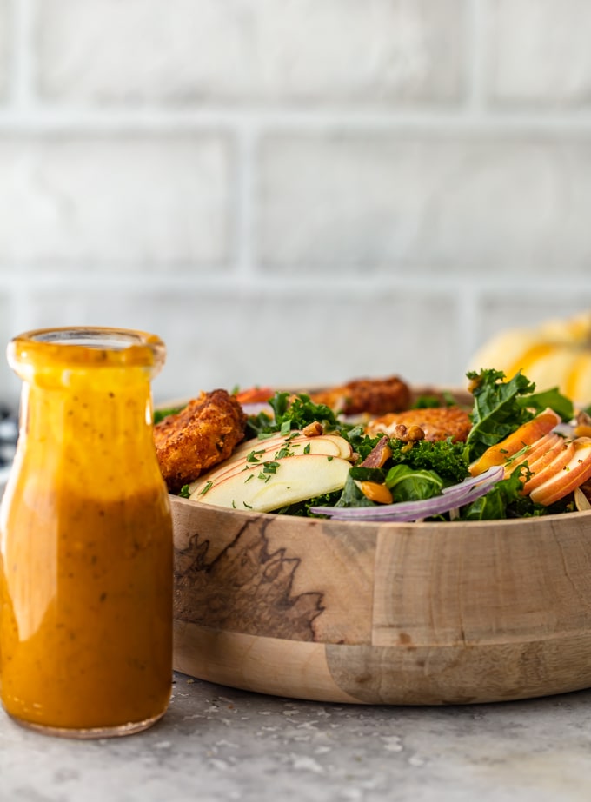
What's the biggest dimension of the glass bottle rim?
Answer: Roughly 5.1 centimetres.
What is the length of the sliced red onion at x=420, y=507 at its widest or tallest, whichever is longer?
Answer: Roughly 6.6 centimetres.
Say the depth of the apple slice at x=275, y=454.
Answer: Roughly 66.7 centimetres.
